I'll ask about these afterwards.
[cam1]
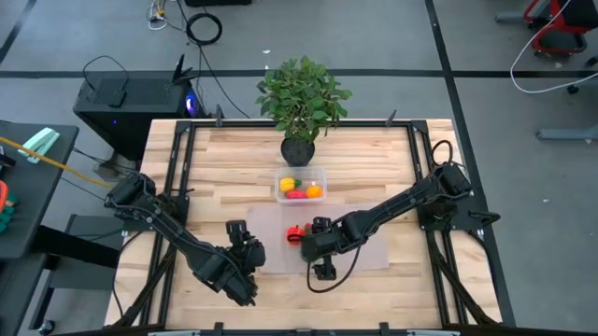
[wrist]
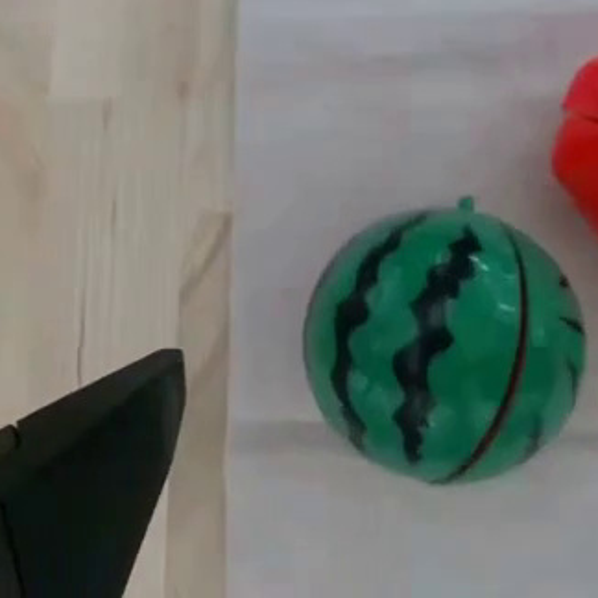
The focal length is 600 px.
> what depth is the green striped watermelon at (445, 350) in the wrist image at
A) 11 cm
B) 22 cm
A
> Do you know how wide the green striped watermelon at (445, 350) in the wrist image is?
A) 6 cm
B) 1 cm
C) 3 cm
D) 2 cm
A
